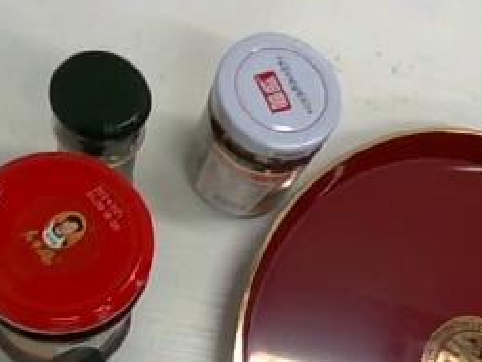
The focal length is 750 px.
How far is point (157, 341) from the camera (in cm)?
39.4
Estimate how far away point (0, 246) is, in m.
0.251
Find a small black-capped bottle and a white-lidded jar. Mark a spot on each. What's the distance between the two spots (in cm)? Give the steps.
Small black-capped bottle: pixel (101, 101), depth ≈ 30.8 cm
White-lidded jar: pixel (269, 120), depth ≈ 34.4 cm
Gap in the image plane ≈ 6.6 cm
Depth gap = 34.4 − 30.8 = 3.6 cm
Straight-line distance = √(gap in the image plane² + depth gap²) = √(6.6² + 3.6²) = 7.5 cm
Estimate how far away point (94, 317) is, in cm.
25.8
